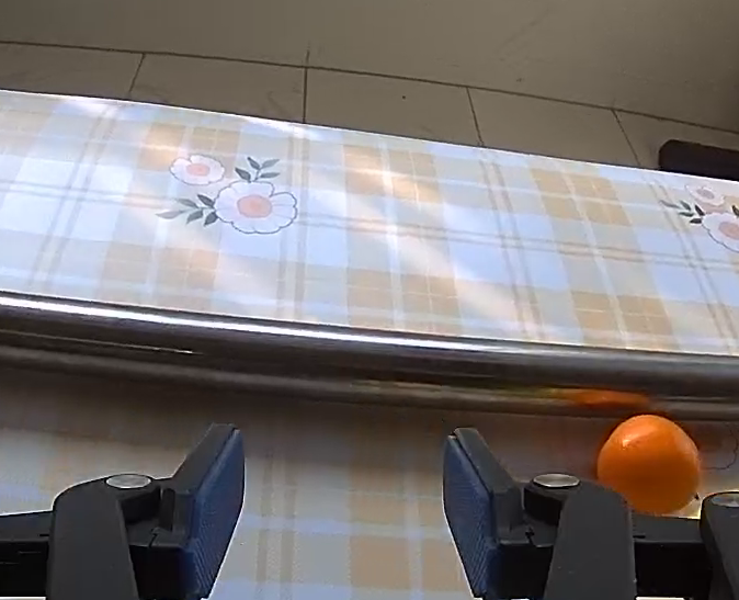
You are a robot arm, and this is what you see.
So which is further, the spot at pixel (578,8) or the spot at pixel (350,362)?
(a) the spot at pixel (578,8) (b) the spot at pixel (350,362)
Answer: a
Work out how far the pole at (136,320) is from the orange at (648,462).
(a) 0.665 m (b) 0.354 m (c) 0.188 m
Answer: c
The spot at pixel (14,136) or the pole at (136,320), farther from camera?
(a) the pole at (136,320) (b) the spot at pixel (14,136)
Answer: b
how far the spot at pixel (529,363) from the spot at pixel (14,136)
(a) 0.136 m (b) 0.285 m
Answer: b
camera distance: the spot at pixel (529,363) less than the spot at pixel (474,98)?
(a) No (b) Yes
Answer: b
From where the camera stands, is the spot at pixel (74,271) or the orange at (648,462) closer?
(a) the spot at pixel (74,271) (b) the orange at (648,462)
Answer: b
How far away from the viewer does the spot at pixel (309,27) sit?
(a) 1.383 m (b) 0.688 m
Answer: a
